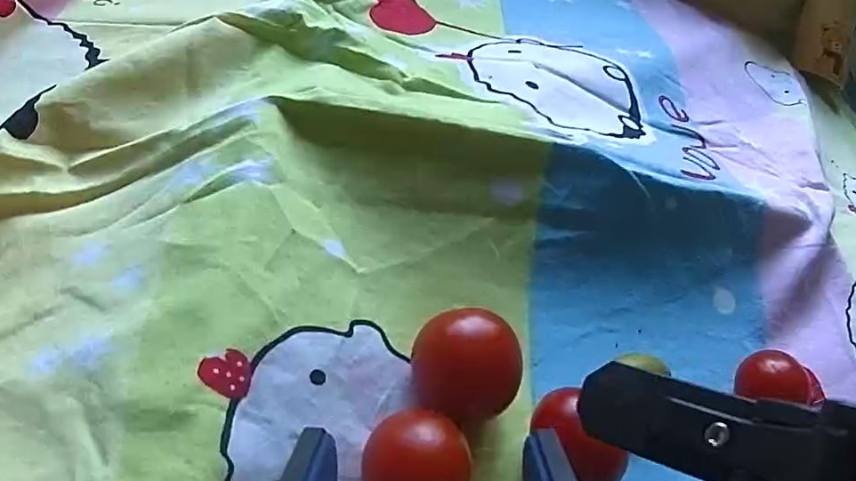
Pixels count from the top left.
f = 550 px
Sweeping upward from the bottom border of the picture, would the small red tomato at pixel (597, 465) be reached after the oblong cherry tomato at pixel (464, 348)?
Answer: no
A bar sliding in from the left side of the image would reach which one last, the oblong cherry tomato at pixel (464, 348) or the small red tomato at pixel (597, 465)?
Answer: the small red tomato
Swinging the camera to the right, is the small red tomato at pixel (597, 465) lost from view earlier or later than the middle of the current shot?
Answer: later
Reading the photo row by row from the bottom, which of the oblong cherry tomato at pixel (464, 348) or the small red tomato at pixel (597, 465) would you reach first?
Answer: the small red tomato
